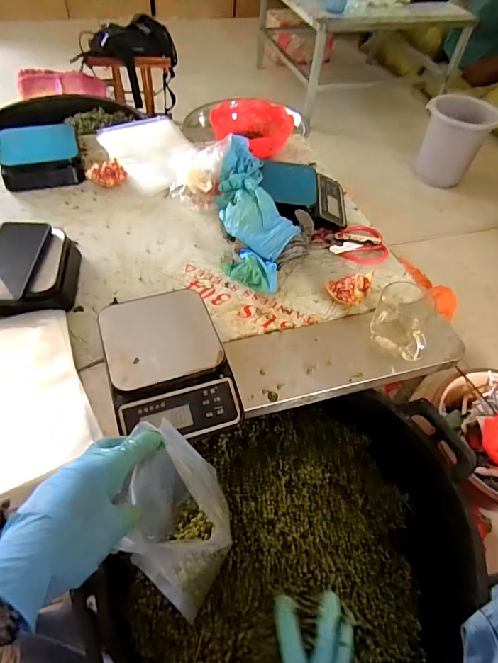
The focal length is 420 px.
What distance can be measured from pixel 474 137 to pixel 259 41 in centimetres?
136.8

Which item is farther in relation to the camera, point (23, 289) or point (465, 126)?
point (465, 126)

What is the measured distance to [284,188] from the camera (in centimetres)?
79.8

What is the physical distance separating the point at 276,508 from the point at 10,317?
18.13 inches

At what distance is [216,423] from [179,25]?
7.824 feet

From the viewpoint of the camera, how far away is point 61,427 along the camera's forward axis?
49.5 centimetres

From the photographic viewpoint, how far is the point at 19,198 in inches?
32.14

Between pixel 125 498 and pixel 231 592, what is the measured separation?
0.692ft

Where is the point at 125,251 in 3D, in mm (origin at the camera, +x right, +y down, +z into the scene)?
(-214, -139, 729)

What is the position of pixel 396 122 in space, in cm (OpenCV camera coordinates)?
(76.6, -108.6, 216.7)

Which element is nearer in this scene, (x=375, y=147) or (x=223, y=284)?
(x=223, y=284)

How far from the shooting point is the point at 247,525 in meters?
0.524

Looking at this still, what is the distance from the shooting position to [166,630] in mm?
472

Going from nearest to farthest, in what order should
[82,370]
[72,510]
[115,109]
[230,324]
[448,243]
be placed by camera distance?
[72,510] < [82,370] < [230,324] < [115,109] < [448,243]

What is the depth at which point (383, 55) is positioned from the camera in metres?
2.370

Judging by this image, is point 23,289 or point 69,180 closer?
point 23,289

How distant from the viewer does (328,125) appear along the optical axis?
2351mm

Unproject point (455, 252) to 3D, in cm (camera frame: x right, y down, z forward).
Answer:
(68.7, -26.4, 139.5)

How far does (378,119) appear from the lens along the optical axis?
2.215 metres

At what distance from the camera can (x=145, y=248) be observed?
0.737 meters

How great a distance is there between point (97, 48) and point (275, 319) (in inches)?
57.33

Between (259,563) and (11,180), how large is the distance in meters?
0.806

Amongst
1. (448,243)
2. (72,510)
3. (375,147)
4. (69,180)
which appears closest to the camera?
(72,510)
